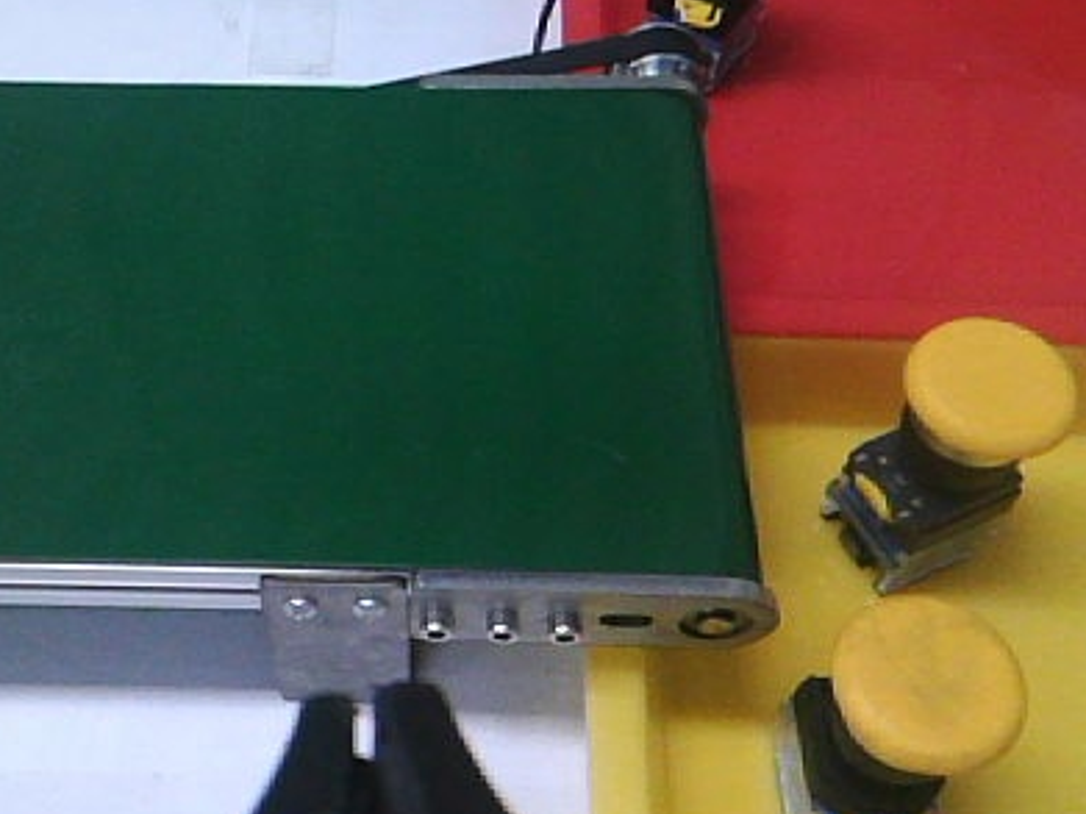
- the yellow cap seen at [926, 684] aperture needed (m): 0.04
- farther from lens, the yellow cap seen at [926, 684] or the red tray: red tray
